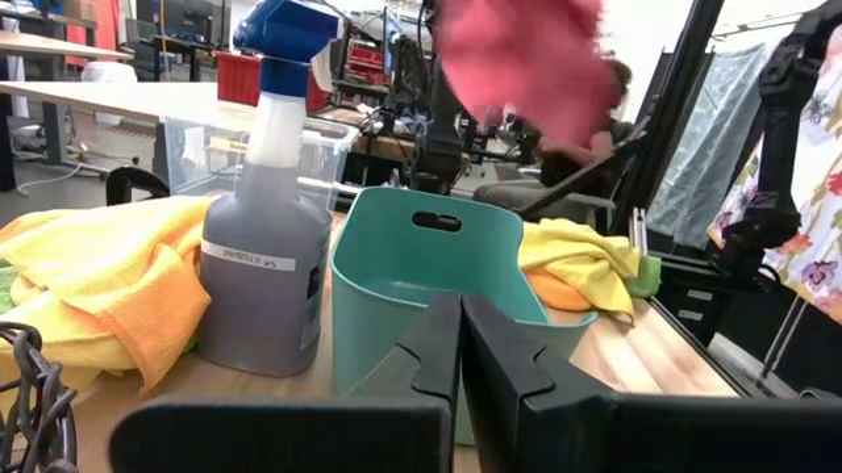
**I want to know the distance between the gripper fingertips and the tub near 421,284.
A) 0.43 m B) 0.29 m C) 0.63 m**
A

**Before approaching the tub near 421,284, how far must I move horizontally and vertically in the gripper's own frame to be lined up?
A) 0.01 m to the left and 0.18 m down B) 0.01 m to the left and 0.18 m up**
A

